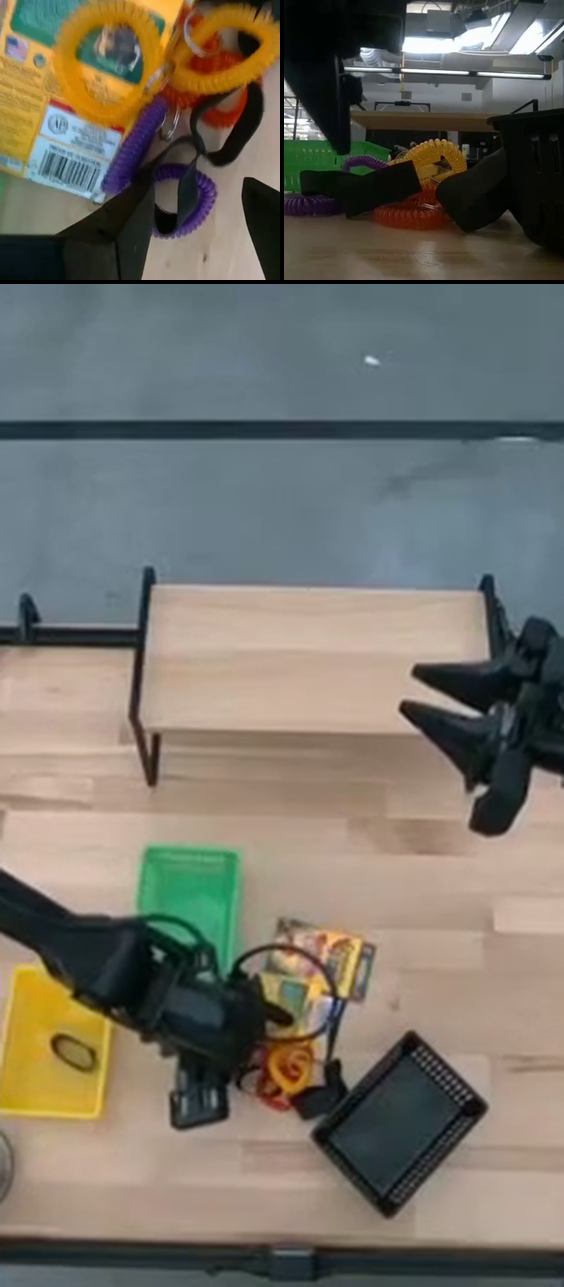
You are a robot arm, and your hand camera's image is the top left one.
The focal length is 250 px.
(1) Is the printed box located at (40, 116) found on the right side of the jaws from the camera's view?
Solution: No
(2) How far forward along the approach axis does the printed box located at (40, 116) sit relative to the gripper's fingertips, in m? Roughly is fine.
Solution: Approx. 0.02 meters
